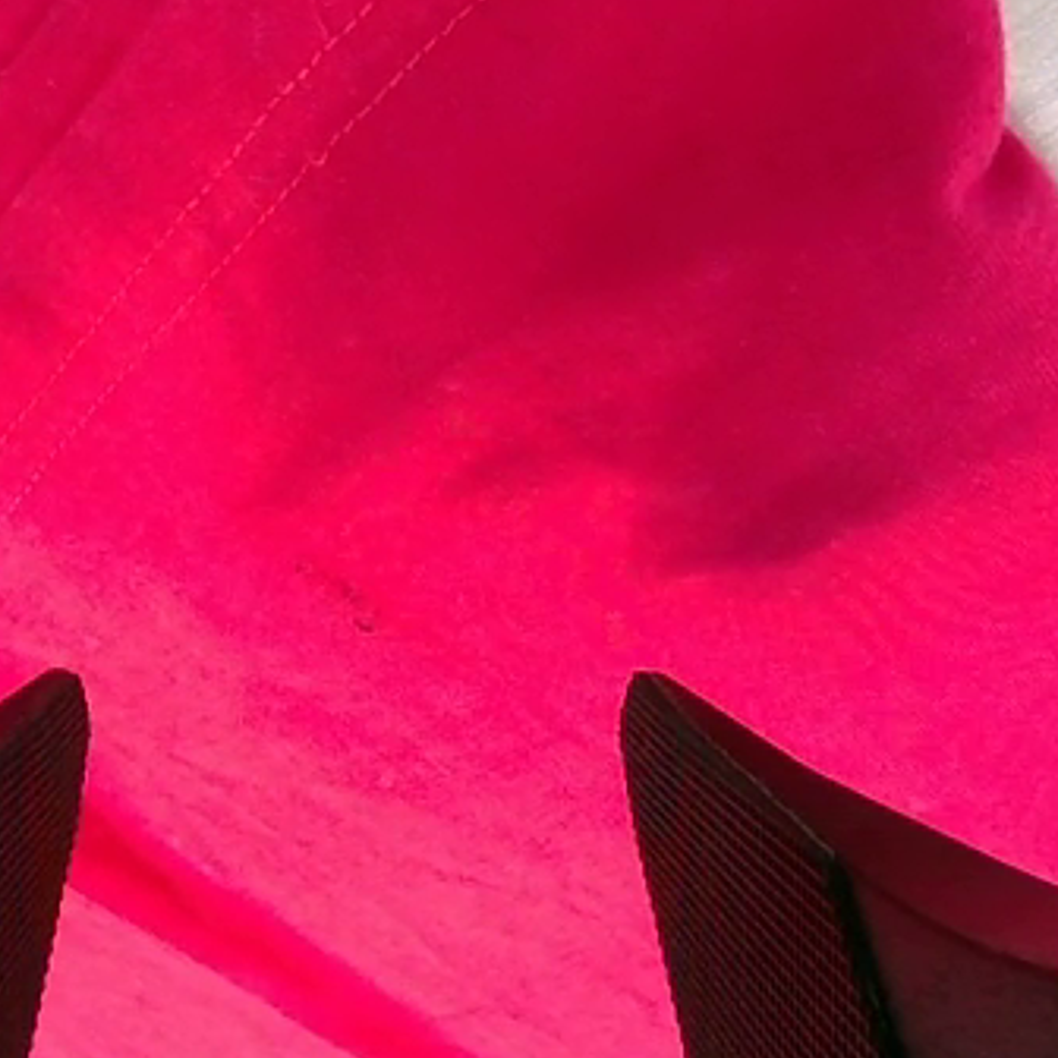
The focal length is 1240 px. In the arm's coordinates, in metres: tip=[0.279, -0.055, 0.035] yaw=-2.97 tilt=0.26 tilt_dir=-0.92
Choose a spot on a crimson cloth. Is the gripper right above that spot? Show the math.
Crimson cloth: at (357, 278)
Spot straight below the gripper: (370, 595)
Error right in the picture ≈ -0.001 m
Error up in the picture ≈ 0.047 m
Picture right, in the arm's axes = (cos(yaw), sin(yaw)) = (cos(-2.97), sin(-2.97)) = (-0.985, -0.171)
Picture up, in the arm's axes = (-sin(yaw), cos(yaw)) = (0.171, -0.985)
Move = error right * picture right + error up * picture up = -0.001 * (-0.985, -0.171) + 0.047 * (0.171, -0.985) = (0.009, -0.046) m
New position = tip + move = (0.279, -0.055) + (0.009, -0.046) = (0.288, -0.101) m
Length of the move = sqrt(0.009^2 + (-0.046)^2) = 0.047 m
Lined up (within 0.02 m)? 0.047 >= 0.02, so no
